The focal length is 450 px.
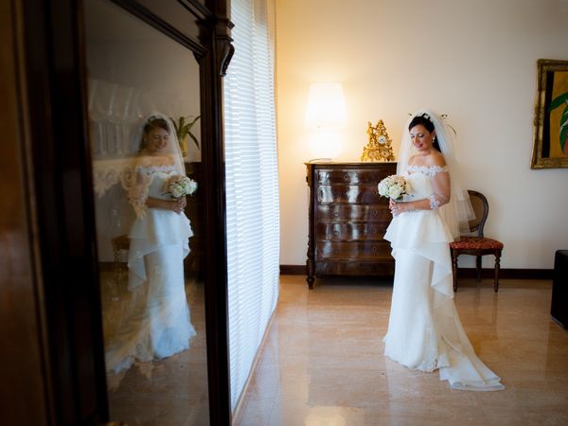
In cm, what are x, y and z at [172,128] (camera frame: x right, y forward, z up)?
(-28, 113, 21)

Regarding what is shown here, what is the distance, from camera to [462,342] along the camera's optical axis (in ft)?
10.8

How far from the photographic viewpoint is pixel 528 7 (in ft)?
16.1

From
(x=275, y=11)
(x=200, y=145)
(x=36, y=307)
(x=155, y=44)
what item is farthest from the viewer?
(x=275, y=11)

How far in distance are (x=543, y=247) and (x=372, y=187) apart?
226cm

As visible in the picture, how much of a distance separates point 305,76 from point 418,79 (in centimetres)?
130

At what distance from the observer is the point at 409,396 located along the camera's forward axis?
284 cm

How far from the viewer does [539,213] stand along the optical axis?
5192 mm

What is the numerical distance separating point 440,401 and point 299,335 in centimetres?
132

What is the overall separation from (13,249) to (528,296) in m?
5.12

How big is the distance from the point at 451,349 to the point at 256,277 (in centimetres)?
152

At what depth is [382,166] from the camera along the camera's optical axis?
15.4ft

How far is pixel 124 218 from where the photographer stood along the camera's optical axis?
0.89 metres

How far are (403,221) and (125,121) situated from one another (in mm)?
2677

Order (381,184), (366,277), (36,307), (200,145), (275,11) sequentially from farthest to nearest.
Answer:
(366,277), (275,11), (381,184), (200,145), (36,307)

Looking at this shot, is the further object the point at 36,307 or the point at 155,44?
the point at 155,44

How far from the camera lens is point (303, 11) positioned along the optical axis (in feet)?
16.8

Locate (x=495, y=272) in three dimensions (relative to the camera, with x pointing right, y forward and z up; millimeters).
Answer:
(2285, 4826, -639)

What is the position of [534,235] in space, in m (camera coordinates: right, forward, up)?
(2.93, 5.23, -0.26)

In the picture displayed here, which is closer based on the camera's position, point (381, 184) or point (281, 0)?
point (381, 184)

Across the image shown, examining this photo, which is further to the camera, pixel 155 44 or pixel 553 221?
pixel 553 221

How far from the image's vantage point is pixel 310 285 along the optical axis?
16.5 feet

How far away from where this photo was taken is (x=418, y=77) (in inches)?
200
